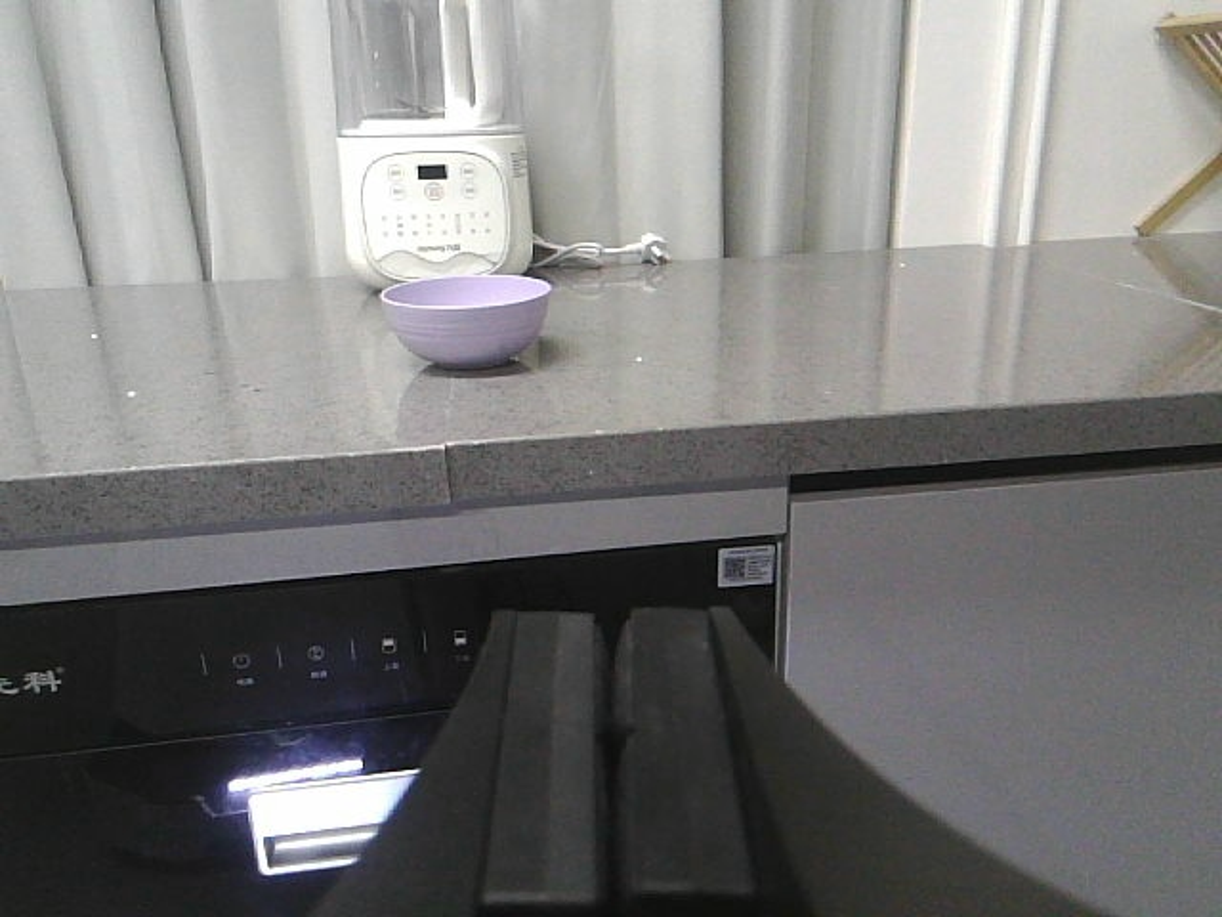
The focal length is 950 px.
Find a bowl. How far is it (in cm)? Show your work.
Pixel: (464, 323)
Opposite edges: (388, 321), (543, 321)
Size in pixels = 543 - 388 = 155 px
Physical size ≈ 11.7 cm
Depth = focal length * physical size / size in pixels = 950 * 11.7 / 155 = 71.7 cm
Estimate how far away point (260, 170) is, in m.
1.125
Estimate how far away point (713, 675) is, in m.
0.099
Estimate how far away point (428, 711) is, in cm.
65.3
